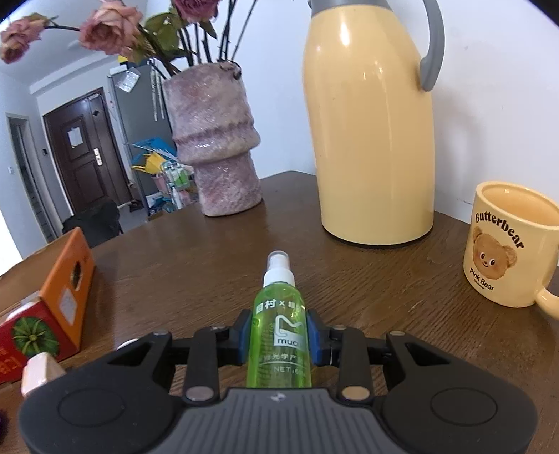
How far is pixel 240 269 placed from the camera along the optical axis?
275 millimetres

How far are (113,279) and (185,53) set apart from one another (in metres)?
0.331

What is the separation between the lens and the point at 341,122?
0.228 metres

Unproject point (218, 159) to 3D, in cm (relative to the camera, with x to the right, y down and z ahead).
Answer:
(-8.8, -9.9, 37.0)

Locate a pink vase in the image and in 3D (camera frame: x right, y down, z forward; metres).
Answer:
(216,141), at (-0.089, -0.122, 0.357)

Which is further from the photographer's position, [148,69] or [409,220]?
[148,69]

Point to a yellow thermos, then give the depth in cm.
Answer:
(367,124), 21.6 cm

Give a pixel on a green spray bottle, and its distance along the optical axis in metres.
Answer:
(279, 327), 0.117 metres

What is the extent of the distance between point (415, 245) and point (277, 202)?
0.239 metres

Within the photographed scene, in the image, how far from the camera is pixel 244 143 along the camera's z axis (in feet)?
1.238

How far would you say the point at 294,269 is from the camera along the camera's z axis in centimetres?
25.7

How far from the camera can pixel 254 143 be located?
39.1 cm

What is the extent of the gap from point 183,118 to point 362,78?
258 mm

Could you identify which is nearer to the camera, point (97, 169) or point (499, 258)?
point (499, 258)

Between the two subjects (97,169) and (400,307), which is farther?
(97,169)

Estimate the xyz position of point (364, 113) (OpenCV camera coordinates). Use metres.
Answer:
(0.074, -0.102, 0.212)

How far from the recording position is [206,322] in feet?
0.688

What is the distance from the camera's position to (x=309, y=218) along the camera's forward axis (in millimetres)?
357

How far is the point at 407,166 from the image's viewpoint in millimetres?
226

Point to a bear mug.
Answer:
[509,245]

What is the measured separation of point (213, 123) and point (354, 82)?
8.34 inches
